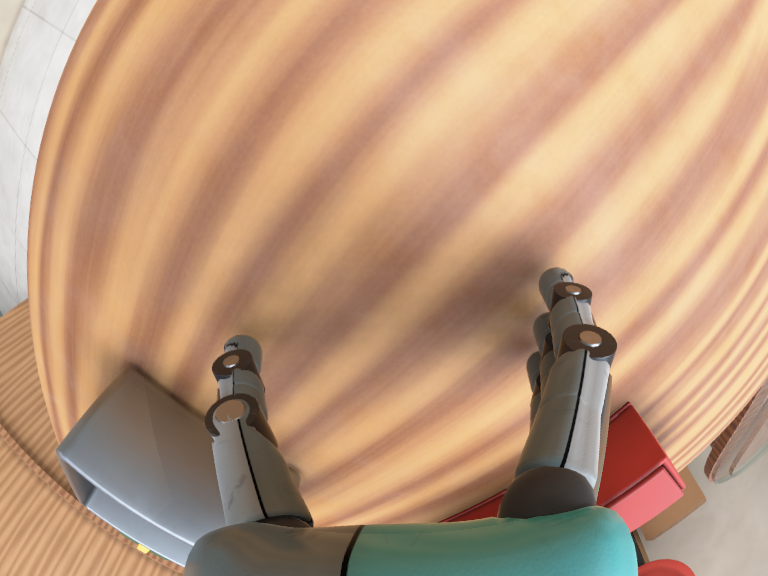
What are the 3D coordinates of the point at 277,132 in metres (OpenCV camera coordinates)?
(-0.038, -0.056, 0.099)

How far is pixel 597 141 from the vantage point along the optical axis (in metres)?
0.095

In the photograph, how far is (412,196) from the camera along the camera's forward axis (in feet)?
0.356

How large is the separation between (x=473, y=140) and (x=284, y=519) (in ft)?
0.402

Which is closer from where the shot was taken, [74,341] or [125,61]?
[125,61]

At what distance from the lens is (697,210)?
0.333 feet

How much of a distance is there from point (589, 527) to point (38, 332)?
344 millimetres

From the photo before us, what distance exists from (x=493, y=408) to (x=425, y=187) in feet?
0.389

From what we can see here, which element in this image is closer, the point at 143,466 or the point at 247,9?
the point at 247,9

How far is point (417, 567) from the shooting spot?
0.93 inches

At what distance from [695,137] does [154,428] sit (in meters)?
0.325

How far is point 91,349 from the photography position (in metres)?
0.148

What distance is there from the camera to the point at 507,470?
0.593ft

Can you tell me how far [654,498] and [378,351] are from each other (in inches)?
8.89

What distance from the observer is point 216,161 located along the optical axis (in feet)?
0.336

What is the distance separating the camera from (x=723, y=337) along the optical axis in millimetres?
136

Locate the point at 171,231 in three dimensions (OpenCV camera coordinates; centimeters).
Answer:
(-9.3, -2.5, 11.4)

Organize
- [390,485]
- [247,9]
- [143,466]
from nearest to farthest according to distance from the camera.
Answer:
1. [247,9]
2. [143,466]
3. [390,485]

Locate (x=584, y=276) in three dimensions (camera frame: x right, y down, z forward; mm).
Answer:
(89, -5, 119)

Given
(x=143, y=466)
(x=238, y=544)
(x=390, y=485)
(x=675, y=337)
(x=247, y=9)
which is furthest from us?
(x=390, y=485)

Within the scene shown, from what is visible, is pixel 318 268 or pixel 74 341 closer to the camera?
pixel 318 268

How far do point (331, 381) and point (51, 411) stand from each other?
396 millimetres

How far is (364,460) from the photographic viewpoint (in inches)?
6.83
